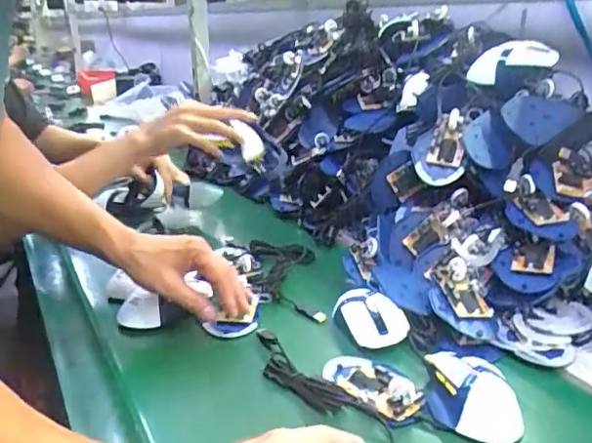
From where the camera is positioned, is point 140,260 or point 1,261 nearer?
point 140,260

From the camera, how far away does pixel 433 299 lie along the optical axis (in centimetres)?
69.5

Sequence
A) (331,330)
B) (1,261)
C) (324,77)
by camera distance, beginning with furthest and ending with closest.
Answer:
(324,77), (1,261), (331,330)

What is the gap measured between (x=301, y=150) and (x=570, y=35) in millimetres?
527

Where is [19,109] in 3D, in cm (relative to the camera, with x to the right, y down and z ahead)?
(-62.1, -25.1, 129.2)

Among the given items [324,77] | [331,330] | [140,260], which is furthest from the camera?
[324,77]

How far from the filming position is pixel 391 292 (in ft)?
2.357

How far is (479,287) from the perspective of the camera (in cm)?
71.7

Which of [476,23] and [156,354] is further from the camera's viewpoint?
[476,23]

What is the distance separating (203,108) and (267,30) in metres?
1.396

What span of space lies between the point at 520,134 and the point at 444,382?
1.439 feet

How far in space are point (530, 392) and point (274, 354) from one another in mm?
269

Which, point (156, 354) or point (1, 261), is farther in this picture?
point (1, 261)

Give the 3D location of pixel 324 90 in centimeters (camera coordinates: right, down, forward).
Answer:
(6.1, -27.6, 120.9)

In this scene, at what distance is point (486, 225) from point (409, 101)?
29.1 centimetres

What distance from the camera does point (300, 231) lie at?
1.041m

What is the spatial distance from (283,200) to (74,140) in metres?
0.476

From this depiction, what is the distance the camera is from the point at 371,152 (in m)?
1.035

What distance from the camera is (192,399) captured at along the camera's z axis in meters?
0.719

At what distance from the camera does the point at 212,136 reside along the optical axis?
90.4 cm

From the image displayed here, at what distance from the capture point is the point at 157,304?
0.699 meters

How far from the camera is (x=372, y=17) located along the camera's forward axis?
54.32 inches

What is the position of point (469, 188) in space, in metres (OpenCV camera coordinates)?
(0.253, -0.048, 0.841)
